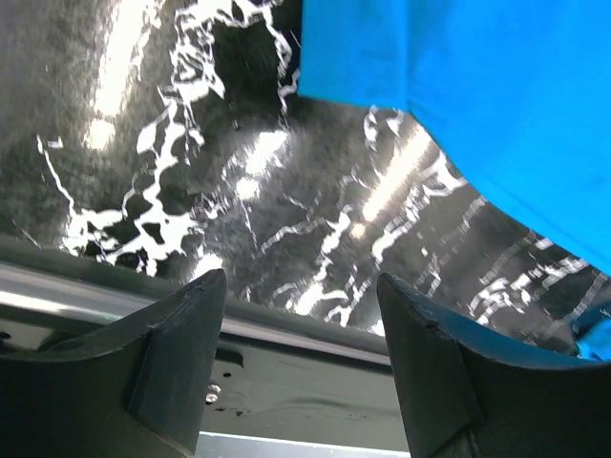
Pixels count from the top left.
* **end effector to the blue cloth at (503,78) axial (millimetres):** 86
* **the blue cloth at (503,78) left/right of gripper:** right
